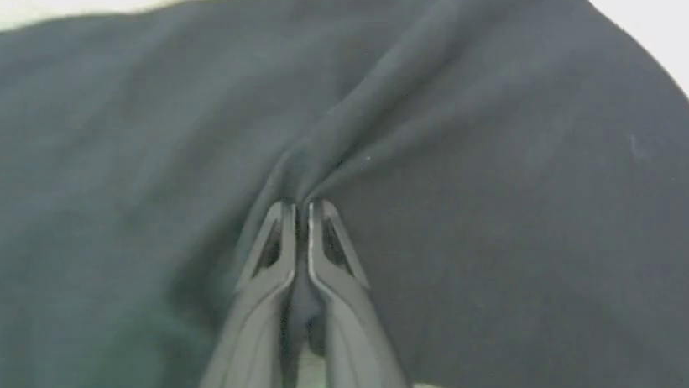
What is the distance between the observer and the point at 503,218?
0.380 feet

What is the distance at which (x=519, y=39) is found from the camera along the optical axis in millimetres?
131

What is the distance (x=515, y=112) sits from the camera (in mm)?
126

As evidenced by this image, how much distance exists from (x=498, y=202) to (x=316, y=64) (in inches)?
2.52

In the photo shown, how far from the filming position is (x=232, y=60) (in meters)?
0.115

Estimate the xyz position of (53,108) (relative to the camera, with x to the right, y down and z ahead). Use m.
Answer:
(-0.078, -0.022, 0.104)

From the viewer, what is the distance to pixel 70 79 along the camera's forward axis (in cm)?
10.7

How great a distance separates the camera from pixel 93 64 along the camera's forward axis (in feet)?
0.356

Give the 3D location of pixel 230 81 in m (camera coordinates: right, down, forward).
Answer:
(-0.032, -0.031, 0.112)

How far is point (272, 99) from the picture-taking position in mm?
112

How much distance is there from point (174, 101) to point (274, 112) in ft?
0.091

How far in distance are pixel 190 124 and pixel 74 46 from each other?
44 mm

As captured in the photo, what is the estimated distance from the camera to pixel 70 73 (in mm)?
107

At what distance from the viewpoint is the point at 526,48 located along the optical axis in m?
0.131

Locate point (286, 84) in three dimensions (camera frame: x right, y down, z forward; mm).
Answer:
(-17, -31, 115)
